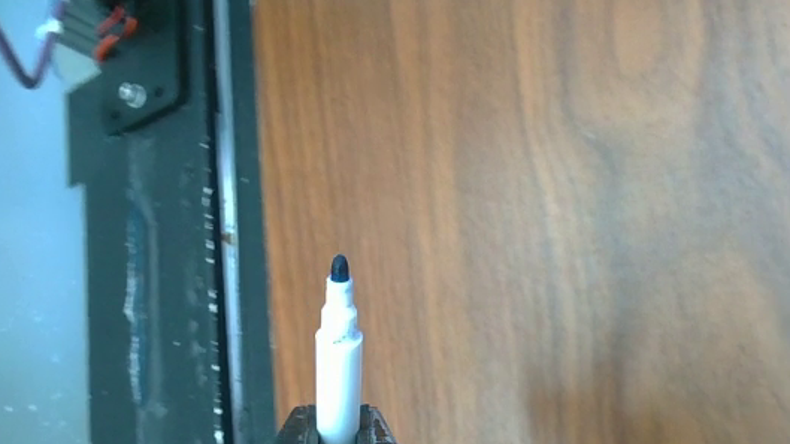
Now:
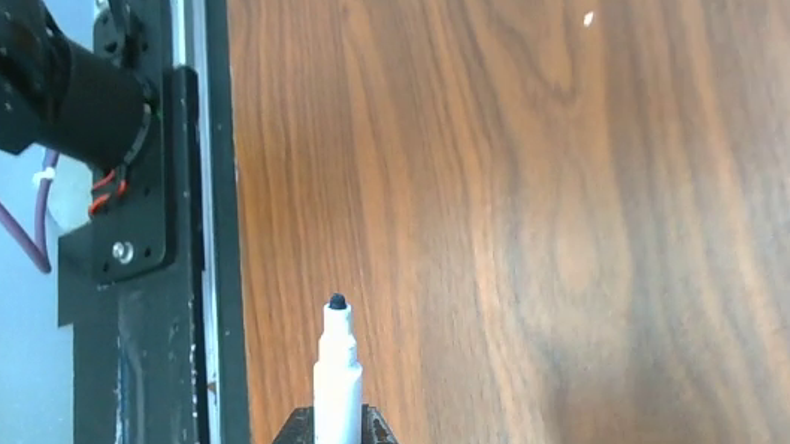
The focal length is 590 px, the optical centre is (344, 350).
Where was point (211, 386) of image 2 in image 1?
[227, 237]
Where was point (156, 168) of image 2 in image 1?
out of view
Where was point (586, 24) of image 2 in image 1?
out of view
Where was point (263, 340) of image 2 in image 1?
[282, 173]
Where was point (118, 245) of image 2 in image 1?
[126, 86]
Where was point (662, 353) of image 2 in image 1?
[736, 128]
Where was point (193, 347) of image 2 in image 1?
[207, 191]
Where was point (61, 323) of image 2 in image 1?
[71, 182]
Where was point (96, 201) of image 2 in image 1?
[104, 44]
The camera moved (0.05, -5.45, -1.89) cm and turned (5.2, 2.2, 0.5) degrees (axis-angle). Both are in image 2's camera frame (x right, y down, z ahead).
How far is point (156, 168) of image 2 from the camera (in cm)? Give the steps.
In image 1: out of view, so can't triangulate
Depth ≈ 35.8 cm
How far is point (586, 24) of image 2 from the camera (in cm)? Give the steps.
In image 1: out of view, so can't triangulate
Depth ≈ 23.9 cm
